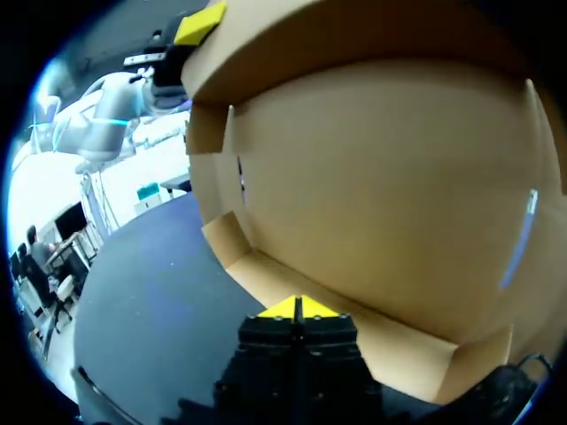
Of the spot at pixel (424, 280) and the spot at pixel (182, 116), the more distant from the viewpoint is the spot at pixel (182, 116).
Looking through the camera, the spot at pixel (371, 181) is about 79 mm away.
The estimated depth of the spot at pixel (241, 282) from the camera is 145 mm.
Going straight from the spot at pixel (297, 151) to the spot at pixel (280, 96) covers 39 mm.
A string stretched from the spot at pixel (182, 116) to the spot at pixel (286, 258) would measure 2256 mm.
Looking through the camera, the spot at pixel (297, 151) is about 103 mm away.
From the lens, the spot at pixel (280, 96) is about 94 mm away.
